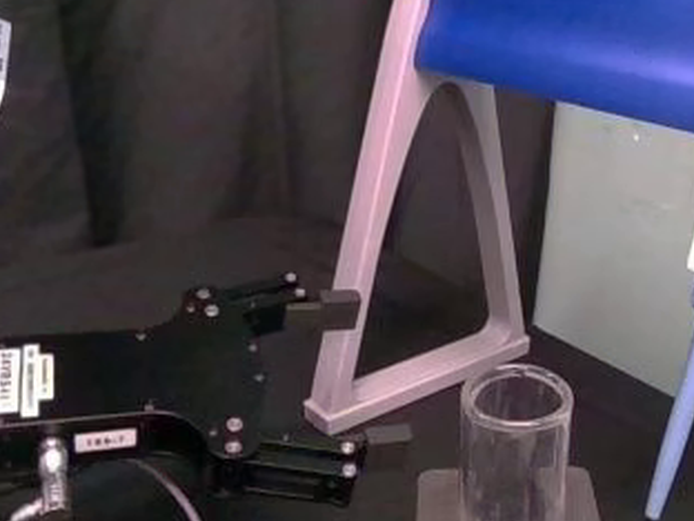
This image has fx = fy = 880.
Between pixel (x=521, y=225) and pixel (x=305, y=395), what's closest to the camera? pixel (x=305, y=395)
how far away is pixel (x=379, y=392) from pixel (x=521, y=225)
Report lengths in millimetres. 541
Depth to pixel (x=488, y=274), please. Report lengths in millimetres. 591
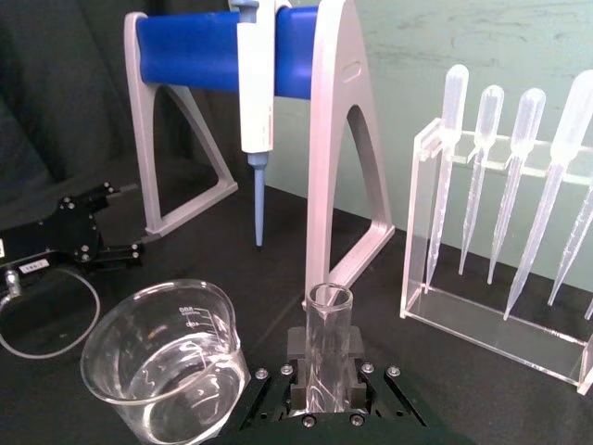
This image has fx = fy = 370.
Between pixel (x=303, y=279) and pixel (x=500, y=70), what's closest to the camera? pixel (x=303, y=279)
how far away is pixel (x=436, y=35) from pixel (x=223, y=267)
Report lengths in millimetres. 520
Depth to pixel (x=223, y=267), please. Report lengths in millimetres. 474
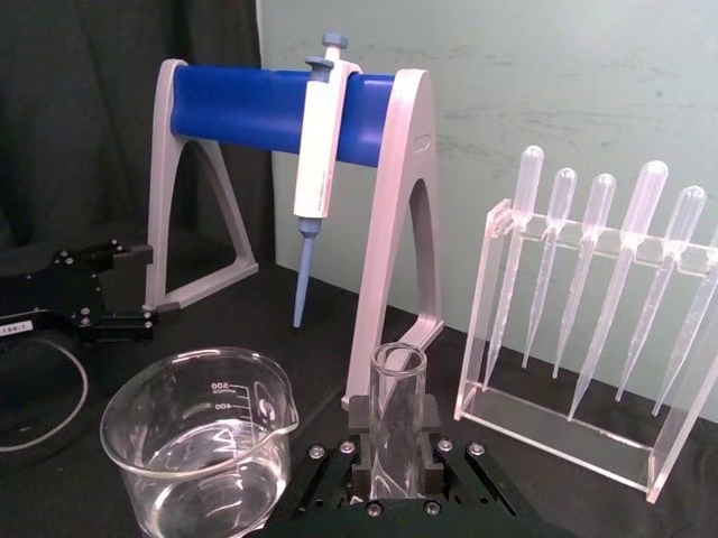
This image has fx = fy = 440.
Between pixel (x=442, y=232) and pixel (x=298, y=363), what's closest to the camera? pixel (x=298, y=363)
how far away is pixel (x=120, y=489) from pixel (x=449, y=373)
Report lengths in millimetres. 304
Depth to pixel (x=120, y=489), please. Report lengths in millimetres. 325
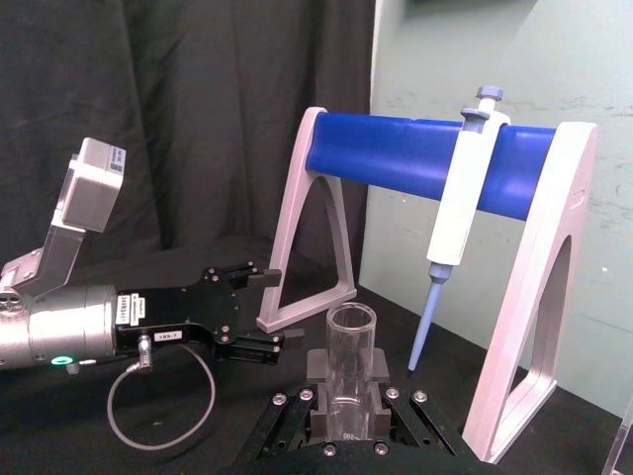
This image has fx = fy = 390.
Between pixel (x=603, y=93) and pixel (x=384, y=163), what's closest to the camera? pixel (x=384, y=163)
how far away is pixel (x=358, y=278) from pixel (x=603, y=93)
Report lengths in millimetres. 706
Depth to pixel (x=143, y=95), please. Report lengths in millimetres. 664
